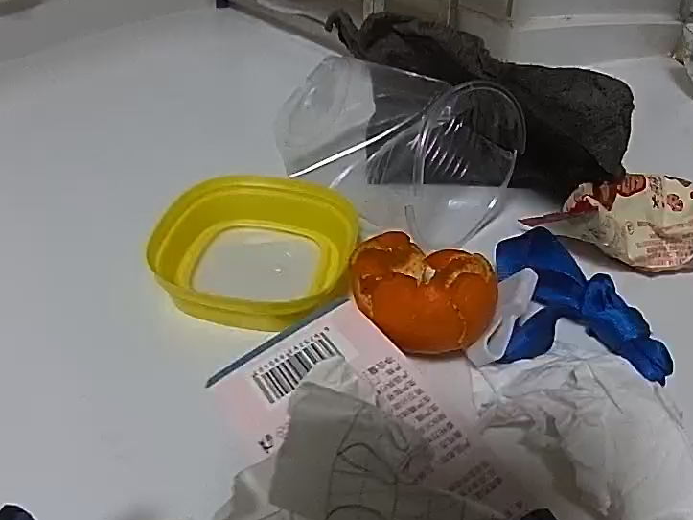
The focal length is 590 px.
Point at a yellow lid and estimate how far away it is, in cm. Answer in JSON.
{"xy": [273, 204], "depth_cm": 23.3}
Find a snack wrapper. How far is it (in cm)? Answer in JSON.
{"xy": [651, 222], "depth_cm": 22.0}
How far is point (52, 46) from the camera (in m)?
0.43
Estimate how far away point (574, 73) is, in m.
0.17
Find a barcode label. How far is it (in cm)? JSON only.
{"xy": [278, 377], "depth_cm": 18.0}
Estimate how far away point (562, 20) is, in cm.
35.9
